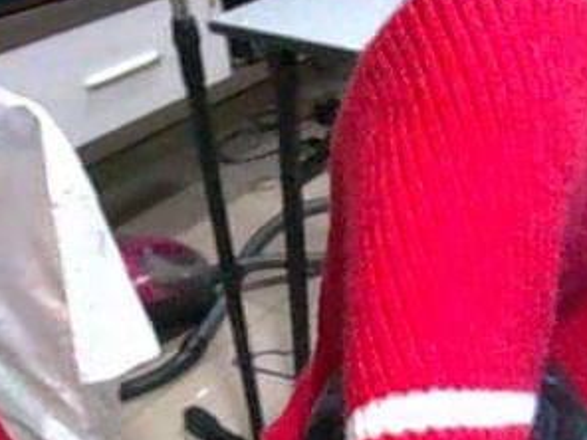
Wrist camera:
- What's the distance from my viewpoint to pixel (66, 306)? Round it.
- Approx. 29 in.
- Given 6 in, is pixel (463, 258) nearer the camera than that? Answer yes or no.
- Yes.
- please estimate depth for pixel (421, 30)
Round it.
- Approx. 3 in.
- Can you estimate how far pixel (367, 60) is from pixel (221, 219)? Round it.
- Approx. 37 in.
- Quick one: depth of pixel (221, 219)? Round it.
- Approx. 40 in.
- i need the depth for pixel (552, 88)
Round it.
- Approx. 3 in.
